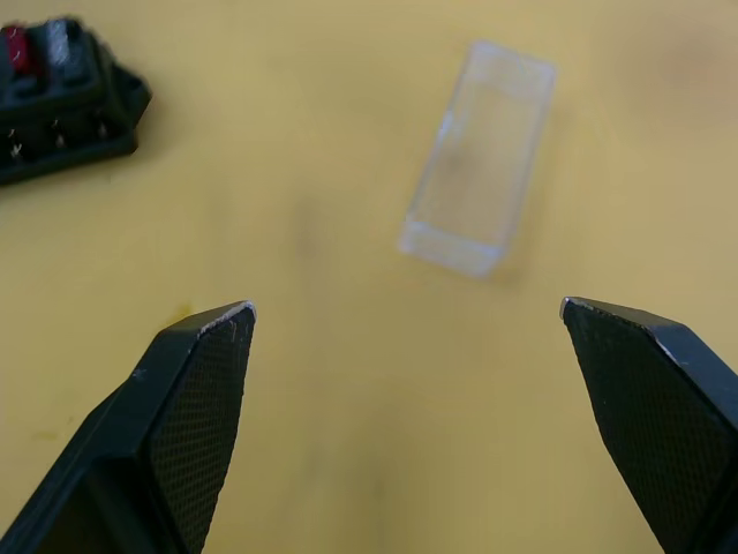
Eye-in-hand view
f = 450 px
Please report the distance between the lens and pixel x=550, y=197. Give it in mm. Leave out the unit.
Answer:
182
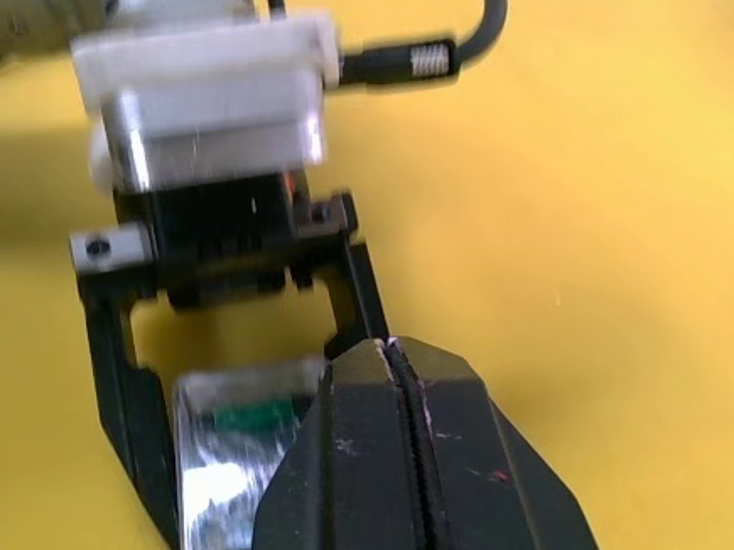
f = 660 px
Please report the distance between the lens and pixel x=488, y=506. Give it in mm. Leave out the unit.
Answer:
61
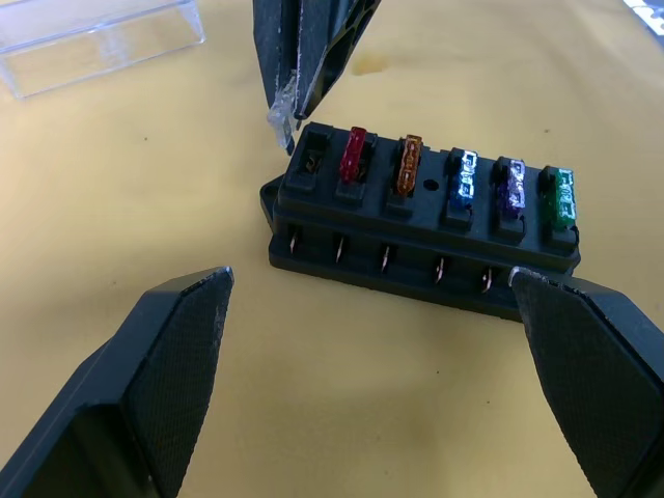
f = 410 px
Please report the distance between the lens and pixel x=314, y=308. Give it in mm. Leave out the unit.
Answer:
135
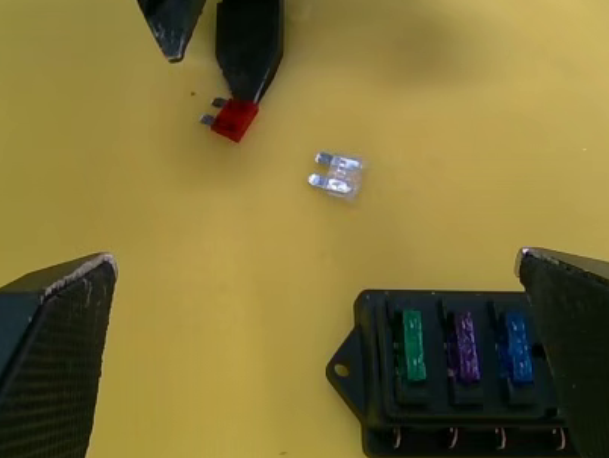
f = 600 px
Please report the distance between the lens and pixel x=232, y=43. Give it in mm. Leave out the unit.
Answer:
220
